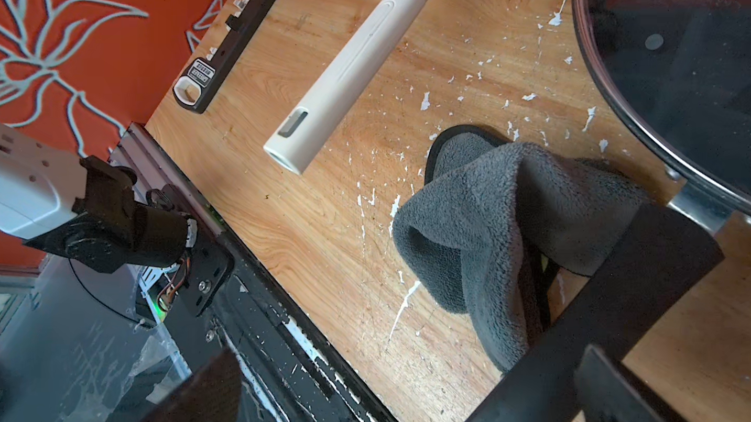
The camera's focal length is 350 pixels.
- the cloth @ 491,219 horizontal offset from tool tip: Right: 4.0 cm
- the black pan handle @ 573,338 sideways distance from gripper: Right: 7.1 cm
